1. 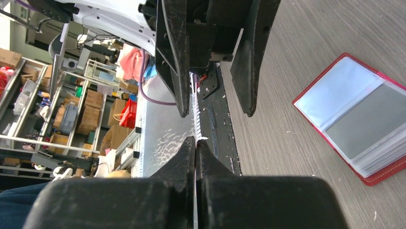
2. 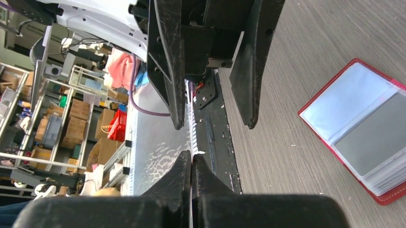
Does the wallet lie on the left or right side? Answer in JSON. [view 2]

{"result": "right"}

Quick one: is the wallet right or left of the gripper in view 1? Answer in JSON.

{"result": "right"}

